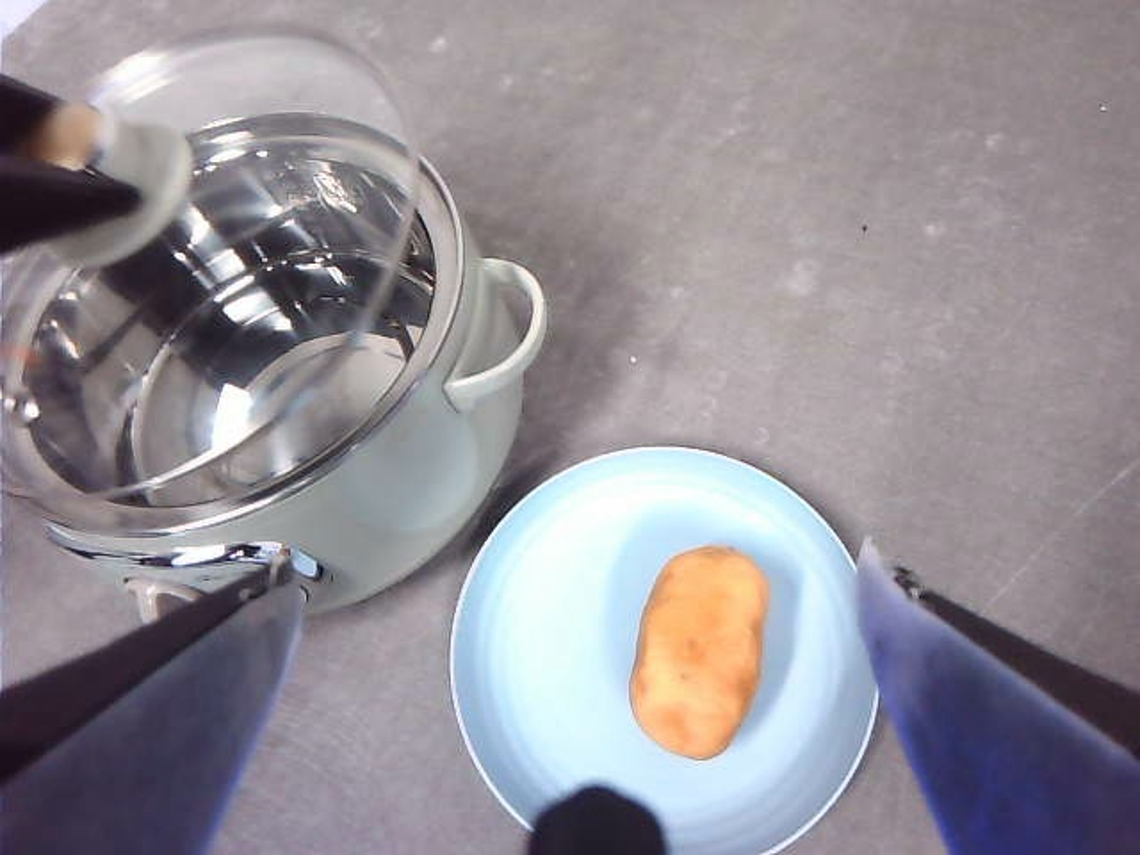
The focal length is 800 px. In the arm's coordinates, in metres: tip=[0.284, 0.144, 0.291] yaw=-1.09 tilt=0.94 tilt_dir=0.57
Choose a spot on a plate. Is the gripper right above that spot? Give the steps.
Plate: at (560, 579)
Where the gripper would land: (649, 805)
Offset right in the image ≈ -0.042 m
Offset up in the image ≈ 0.104 m
Image right, in the arm's axes = (cos(yaw), sin(yaw)) = (cos(-1.09), sin(-1.09)) = (0.462, -0.887)
Image up, in the arm's axes = (-sin(yaw), cos(yaw)) = (0.887, 0.462)
Move = offset right × image right + offset up × image up = -0.042 × (0.462, -0.887) + 0.104 × (0.887, 0.462) = (0.073, 0.085) m
Goal = tip + move = (0.284, 0.144) + (0.073, 0.085) = (0.357, 0.229) m
Length of the move = √(0.073² + 0.085²) = 0.112 m
Lined up (within 0.02 m)? 0.112 ≥ 0.02, so no
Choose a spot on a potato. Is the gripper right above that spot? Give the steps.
Potato: at (695, 681)
Where the gripper would land: (649, 805)
Offset right in the image ≈ 0.023 m
Offset up in the image ≈ 0.040 m
Image right, in the arm's axes = (cos(yaw), sin(yaw)) = (cos(-1.09), sin(-1.09)) = (0.462, -0.887)
Image up, in the arm's axes = (-sin(yaw), cos(yaw)) = (0.887, 0.462)
Move = offset right × image right + offset up × image up = 0.023 × (0.462, -0.887) + 0.040 × (0.887, 0.462) = (0.046, -0.002) m
Goal = tip + move = (0.284, 0.144) + (0.046, -0.002) = (0.330, 0.142) m
Length of the move = √(0.046² + (-0.002)²) = 0.046 m
Lined up (within 0.02 m)? 0.046 ≥ 0.02, so no
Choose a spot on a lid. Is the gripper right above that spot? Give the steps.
Lid: at (187, 369)
Where the gripper would land: (649, 805)
Offset right in the image ≈ -0.255 m
Offset up in the image ≈ 0.223 m
Image right, in the arm's axes = (cos(yaw), sin(yaw)) = (cos(-1.09), sin(-1.09)) = (0.462, -0.887)
Image up, in the arm's axes = (-sin(yaw), cos(yaw)) = (0.887, 0.462)
Move = offset right × image right + offset up × image up = -0.255 × (0.462, -0.887) + 0.223 × (0.887, 0.462) = (0.080, 0.329) m
Goal = tip + move = (0.284, 0.144) + (0.080, 0.329) = (0.364, 0.473) m
Length of the move = √(0.080² + 0.329²) = 0.339 m
Lined up (within 0.02 m)? 0.339 ≥ 0.02, so no
